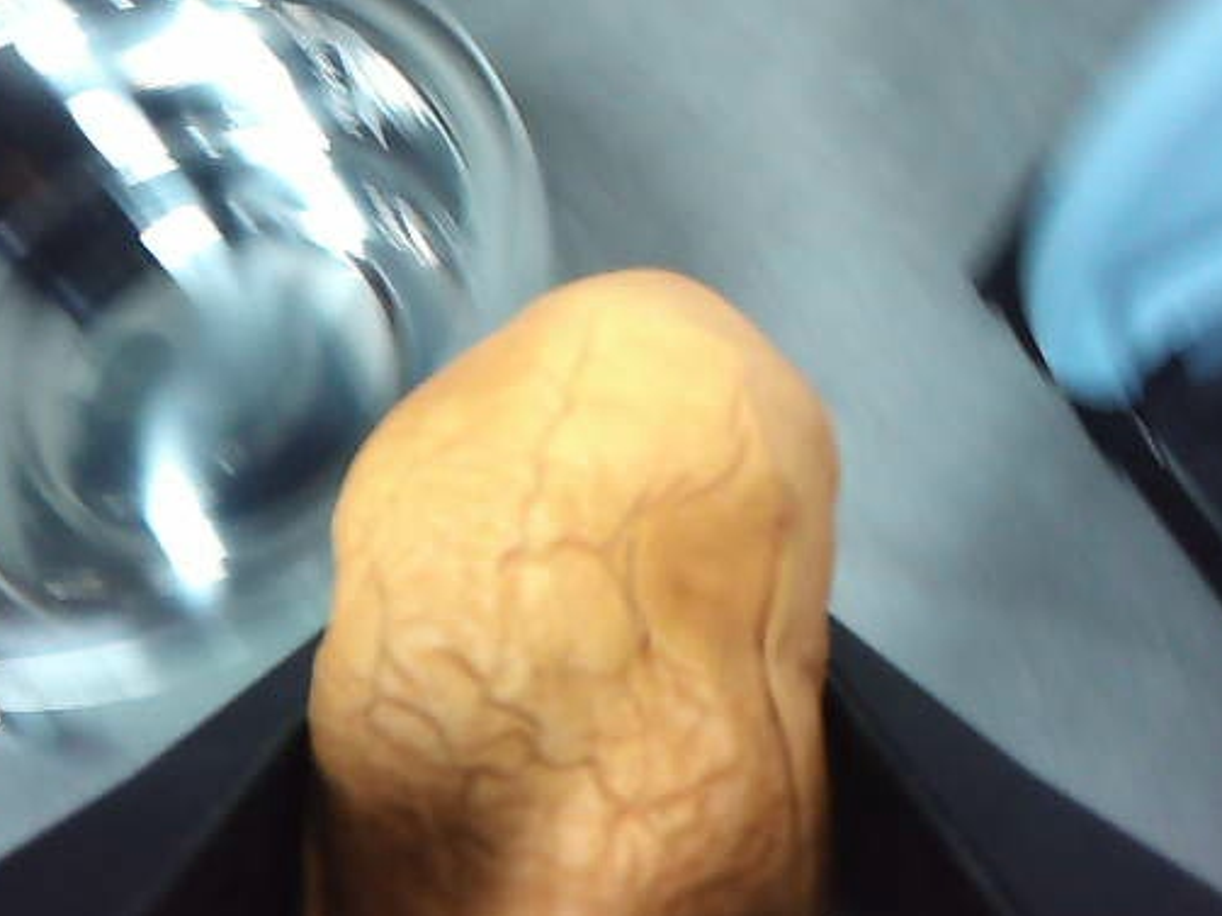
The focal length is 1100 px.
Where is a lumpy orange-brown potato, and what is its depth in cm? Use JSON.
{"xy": [586, 630], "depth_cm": 8.7}
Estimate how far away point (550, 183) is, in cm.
45.6
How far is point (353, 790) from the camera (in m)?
0.09
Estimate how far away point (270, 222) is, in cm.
40.6
